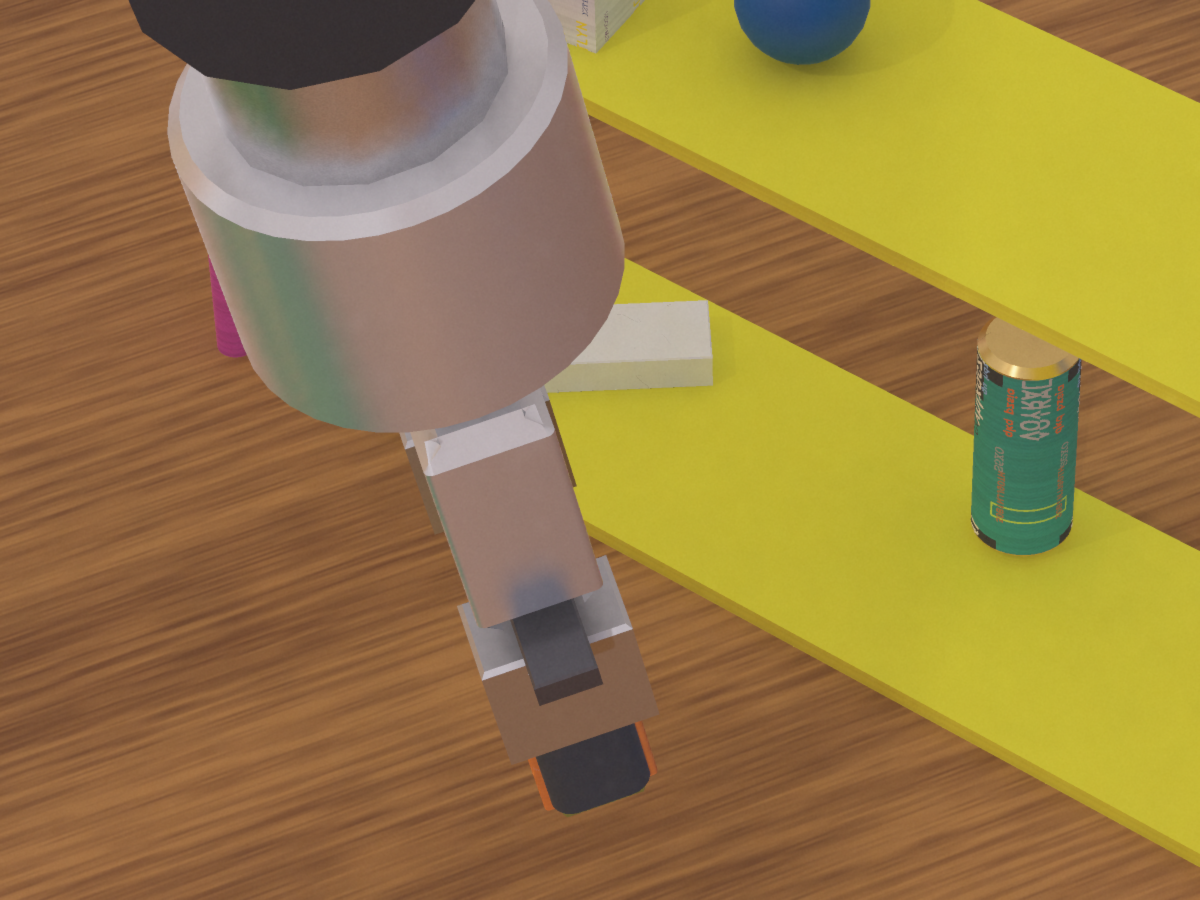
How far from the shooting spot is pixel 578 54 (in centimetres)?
254.6

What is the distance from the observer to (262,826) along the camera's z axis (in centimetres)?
259.2

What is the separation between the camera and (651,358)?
2.787 meters

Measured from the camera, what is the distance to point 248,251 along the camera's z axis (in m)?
0.926

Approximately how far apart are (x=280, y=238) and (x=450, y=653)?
1.764m

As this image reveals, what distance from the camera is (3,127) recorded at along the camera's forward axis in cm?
298.5

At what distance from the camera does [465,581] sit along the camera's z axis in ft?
3.201

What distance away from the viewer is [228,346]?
9.304ft

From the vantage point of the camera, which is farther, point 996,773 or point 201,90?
point 996,773

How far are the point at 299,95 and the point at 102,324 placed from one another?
1973 mm

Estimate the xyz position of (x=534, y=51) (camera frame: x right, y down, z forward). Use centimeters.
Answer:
(-1.2, -7.1, 93.1)

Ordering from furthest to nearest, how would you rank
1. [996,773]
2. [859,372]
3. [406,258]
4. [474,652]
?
[859,372] > [996,773] > [474,652] > [406,258]

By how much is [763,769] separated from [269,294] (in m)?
1.695

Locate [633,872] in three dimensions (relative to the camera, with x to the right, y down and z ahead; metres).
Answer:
(0.017, 0.208, 2.564)

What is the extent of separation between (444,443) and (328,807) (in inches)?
65.37

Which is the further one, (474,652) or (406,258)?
(474,652)

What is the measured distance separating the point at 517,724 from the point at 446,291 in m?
0.114

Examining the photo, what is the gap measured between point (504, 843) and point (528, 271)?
166.3 cm

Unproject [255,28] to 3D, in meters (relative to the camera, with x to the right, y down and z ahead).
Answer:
(-0.058, -0.070, 0.869)

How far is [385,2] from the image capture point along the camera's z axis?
2.865 feet

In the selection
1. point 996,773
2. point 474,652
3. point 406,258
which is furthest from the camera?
point 996,773

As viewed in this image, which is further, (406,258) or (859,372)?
(859,372)

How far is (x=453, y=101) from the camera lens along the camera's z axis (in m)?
0.914
